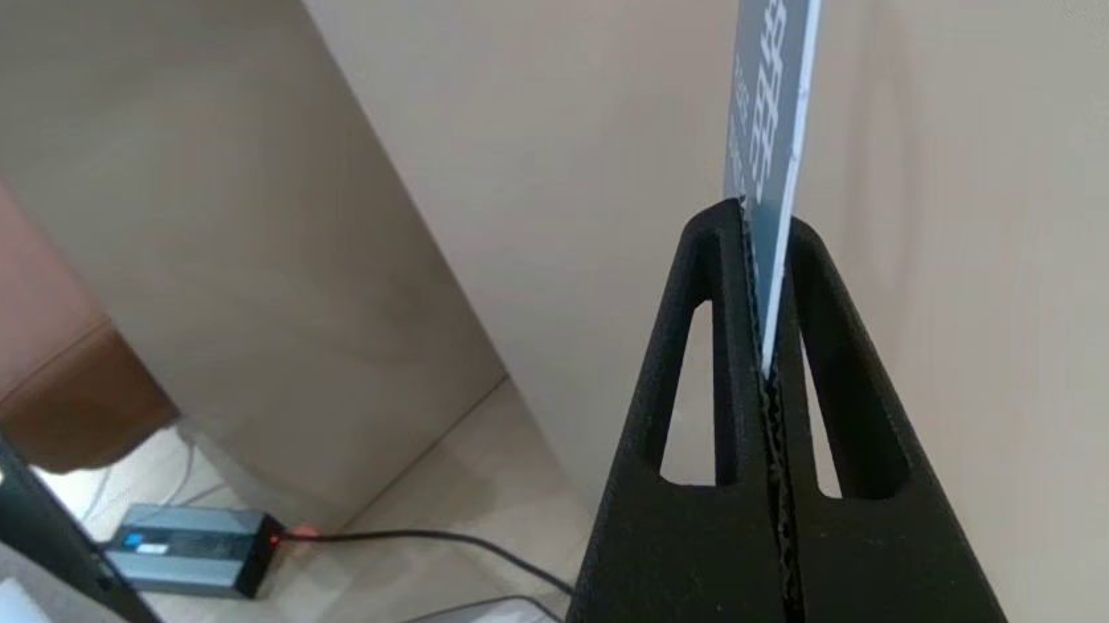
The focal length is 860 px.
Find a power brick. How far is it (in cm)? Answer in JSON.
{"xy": [191, 549], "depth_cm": 104.3}
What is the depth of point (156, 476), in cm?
116.0
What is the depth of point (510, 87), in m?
0.452
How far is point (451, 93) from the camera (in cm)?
47.9
